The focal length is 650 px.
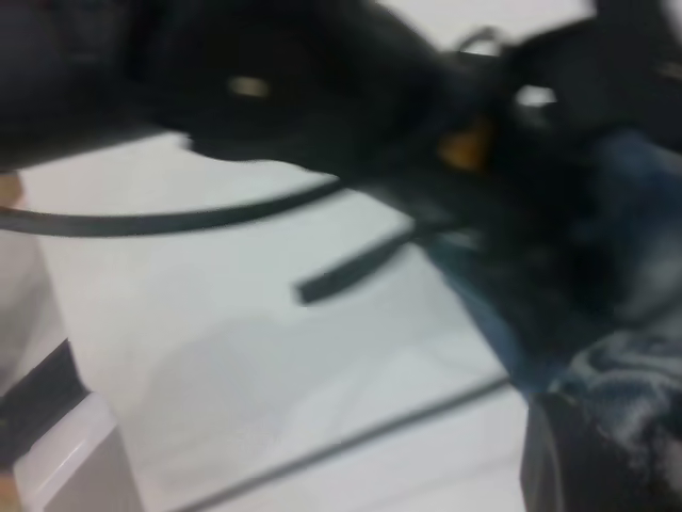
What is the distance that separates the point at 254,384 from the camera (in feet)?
1.47

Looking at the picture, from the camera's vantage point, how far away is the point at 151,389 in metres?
0.51

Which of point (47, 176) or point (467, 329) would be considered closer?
point (467, 329)

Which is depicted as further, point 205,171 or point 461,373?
point 205,171

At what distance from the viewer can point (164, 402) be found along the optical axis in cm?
49.8

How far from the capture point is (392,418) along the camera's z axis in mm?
374

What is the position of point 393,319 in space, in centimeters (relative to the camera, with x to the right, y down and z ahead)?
(3.6, 3.5, 39.5)

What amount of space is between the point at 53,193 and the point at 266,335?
38.1 centimetres

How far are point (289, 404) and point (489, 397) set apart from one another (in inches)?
5.45

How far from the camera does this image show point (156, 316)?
53.4cm

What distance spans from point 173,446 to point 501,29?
0.37m

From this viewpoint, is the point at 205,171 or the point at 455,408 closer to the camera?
the point at 455,408

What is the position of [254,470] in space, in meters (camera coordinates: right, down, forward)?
(-0.053, 0.137, 0.425)

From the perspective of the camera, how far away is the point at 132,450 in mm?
504

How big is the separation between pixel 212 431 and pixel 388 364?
0.15 meters

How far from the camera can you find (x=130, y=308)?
22.03 inches

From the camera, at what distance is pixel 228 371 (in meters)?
0.47
